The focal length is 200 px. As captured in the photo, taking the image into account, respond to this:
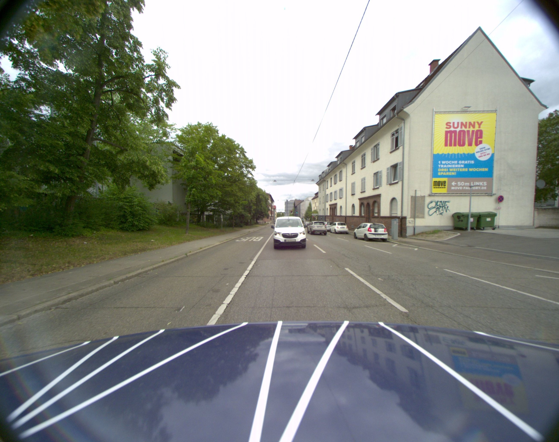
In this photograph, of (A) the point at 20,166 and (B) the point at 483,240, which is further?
(B) the point at 483,240

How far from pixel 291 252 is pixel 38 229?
1109 centimetres

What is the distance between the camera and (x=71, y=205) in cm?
867

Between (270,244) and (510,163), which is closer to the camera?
(270,244)

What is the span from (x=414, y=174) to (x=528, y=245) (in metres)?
7.96

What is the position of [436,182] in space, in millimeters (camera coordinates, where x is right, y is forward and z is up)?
(12789, 16134, 3308)

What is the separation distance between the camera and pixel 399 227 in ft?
57.4

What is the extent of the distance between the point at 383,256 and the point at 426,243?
7.45 meters

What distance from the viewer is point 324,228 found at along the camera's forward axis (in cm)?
2039

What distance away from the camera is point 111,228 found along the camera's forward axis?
450 inches

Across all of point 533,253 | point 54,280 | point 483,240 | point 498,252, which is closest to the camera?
point 54,280

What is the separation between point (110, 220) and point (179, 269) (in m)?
7.63

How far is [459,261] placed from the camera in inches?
346

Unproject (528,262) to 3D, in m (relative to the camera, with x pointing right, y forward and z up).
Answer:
(9.97, 7.88, -1.59)

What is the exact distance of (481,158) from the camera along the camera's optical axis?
1597 centimetres

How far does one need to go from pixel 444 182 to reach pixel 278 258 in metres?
16.0

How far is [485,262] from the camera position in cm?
844

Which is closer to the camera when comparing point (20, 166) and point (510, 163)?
point (20, 166)

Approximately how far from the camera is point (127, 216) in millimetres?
12283

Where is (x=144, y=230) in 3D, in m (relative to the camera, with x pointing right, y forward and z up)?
(-9.76, 14.11, -0.53)

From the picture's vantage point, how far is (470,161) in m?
16.0

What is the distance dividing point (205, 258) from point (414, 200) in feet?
54.6

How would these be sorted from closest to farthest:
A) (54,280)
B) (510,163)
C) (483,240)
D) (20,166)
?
(54,280)
(20,166)
(483,240)
(510,163)
